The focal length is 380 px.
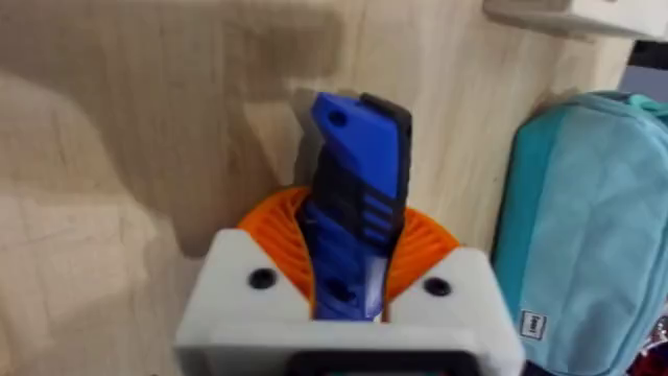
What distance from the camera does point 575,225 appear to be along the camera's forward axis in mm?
260

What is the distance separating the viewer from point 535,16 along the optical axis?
19.9 centimetres

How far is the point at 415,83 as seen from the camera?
0.21 meters

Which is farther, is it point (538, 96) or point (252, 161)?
point (538, 96)

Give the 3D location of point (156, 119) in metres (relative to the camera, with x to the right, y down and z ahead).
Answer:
(-0.073, -0.025, 0.153)

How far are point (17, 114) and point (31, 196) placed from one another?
1.23 inches

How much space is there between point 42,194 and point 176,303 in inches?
3.09

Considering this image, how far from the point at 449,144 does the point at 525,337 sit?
196 mm

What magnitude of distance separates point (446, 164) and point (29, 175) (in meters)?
0.21

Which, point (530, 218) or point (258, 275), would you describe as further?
point (530, 218)

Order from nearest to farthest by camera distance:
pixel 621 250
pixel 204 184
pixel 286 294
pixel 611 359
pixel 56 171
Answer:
pixel 286 294, pixel 56 171, pixel 204 184, pixel 621 250, pixel 611 359

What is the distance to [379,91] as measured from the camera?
0.662 ft

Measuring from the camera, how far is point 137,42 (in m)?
0.14

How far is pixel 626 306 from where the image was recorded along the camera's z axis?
261 millimetres

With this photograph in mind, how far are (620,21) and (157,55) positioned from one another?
222 millimetres

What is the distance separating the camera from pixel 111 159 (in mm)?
151

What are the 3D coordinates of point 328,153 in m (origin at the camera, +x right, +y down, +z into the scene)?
(-0.005, -0.013, 0.170)

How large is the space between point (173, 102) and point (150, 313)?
0.339ft

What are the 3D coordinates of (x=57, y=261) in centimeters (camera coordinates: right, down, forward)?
(-11.4, 3.2, 15.5)

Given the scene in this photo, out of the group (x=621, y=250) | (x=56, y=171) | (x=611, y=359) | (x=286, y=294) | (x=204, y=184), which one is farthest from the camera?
(x=611, y=359)

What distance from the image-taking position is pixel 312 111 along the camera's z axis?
0.558 ft

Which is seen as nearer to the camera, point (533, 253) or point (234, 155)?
point (234, 155)

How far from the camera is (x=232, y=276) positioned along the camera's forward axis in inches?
5.05
